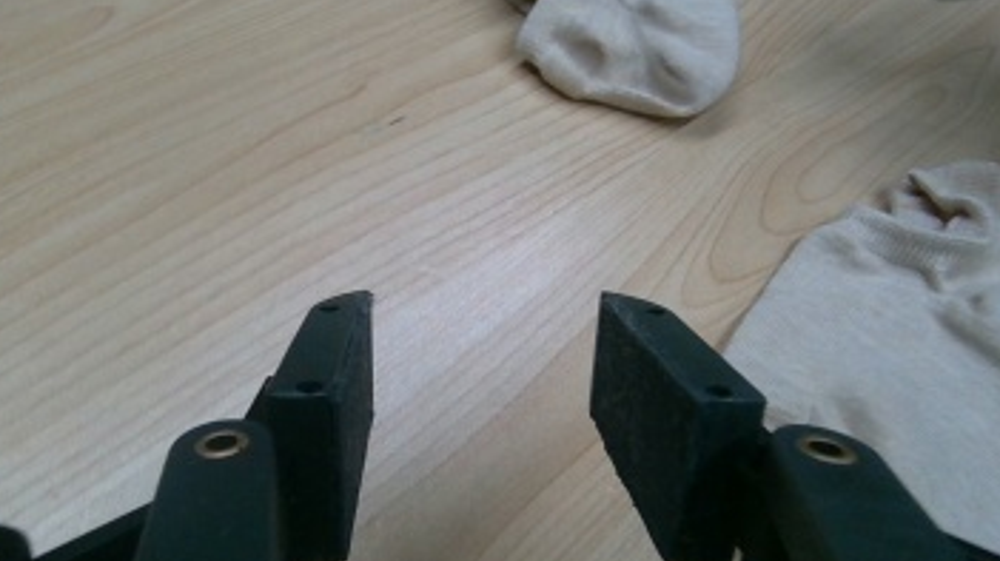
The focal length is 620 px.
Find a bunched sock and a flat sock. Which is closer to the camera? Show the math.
Bunched sock: at (631, 29), depth ~ 21.9 cm
Flat sock: at (904, 380), depth ~ 16.4 cm
Compare the depths: 16.4 < 21.9
Answer: flat sock
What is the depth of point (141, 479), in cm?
13.6
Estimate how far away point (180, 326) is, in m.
0.16
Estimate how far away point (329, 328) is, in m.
0.09
